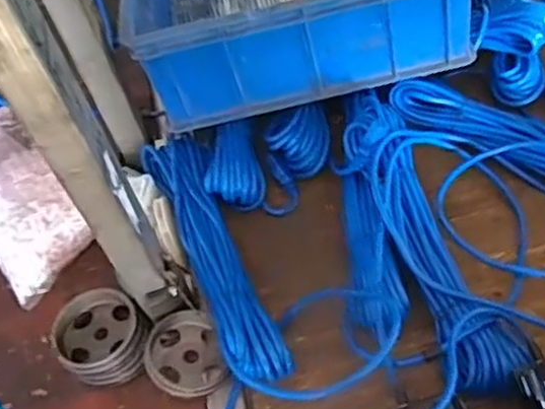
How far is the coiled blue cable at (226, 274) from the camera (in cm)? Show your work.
Endpoints: (169, 140), (271, 383)
Physical size ≈ 28.9 cm
Size in pixels = sqrt((271 - 169)^2 + (383 - 140)^2) = 264 px
Focal length ≈ 690 px
Distance from the camera = focal length * physical size / size in pixels = 690 * 28.9 / 264 = 75.5 cm
